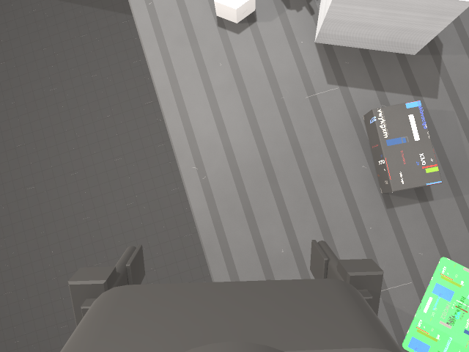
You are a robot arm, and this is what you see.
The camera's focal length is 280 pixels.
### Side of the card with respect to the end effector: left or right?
right

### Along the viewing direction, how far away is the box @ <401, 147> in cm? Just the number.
23.4

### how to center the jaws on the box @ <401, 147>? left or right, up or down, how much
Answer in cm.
right 14.8, up 5.4

